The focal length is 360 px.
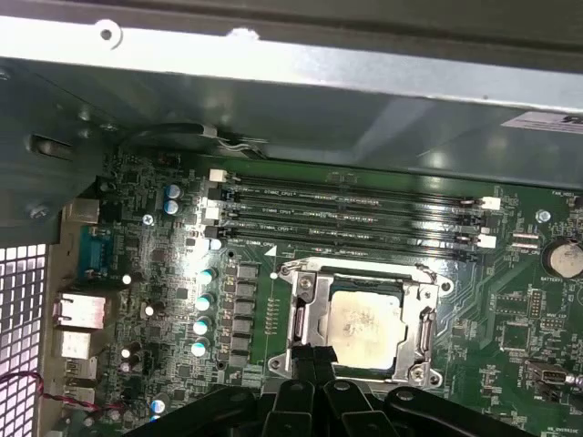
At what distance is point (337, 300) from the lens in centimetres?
20.5

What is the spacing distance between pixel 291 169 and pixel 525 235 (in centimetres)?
14.4

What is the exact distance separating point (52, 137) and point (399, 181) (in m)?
0.170

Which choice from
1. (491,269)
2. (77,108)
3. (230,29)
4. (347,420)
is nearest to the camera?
(230,29)

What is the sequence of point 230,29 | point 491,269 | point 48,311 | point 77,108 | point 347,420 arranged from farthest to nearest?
1. point 491,269
2. point 48,311
3. point 77,108
4. point 347,420
5. point 230,29

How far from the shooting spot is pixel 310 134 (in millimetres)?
156

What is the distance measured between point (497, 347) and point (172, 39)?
0.770 ft

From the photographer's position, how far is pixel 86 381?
0.656 ft

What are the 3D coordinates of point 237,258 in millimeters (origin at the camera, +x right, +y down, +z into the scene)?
(-32, 21, 213)

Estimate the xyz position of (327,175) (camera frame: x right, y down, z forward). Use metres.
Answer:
(0.021, -0.028, 0.210)

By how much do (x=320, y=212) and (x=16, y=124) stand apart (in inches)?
5.69

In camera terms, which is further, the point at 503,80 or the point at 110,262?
the point at 110,262

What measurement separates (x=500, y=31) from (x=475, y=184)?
167 mm

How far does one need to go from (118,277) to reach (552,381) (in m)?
0.256

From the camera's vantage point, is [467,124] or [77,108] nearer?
[467,124]

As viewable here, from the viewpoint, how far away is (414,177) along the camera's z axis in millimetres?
209

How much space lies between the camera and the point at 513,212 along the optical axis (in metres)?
0.211

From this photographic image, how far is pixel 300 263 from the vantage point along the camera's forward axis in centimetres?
21.1

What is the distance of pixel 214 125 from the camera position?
0.160m

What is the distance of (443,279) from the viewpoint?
211mm

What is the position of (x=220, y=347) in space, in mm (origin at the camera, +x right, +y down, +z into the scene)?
(-42, 74, 214)

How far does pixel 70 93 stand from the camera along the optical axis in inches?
4.81

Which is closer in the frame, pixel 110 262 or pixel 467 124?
pixel 467 124
